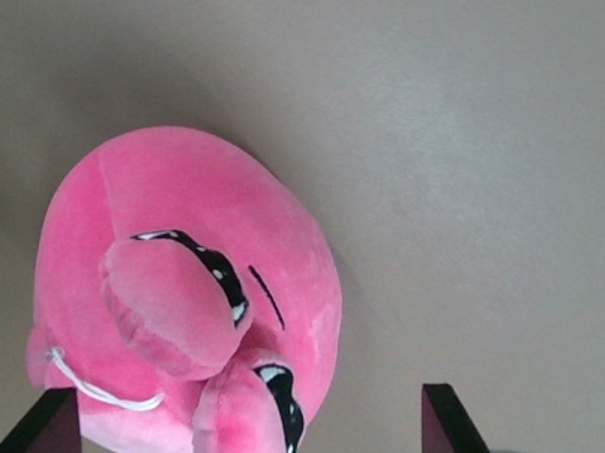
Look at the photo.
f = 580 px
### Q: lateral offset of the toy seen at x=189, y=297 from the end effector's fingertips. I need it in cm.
Close to 2.1 centimeters to the left.

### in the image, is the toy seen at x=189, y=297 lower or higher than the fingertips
In the image, the toy seen at x=189, y=297 appears higher than the fingertips.

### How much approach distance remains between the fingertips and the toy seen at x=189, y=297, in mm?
Approximately 27 millimeters.

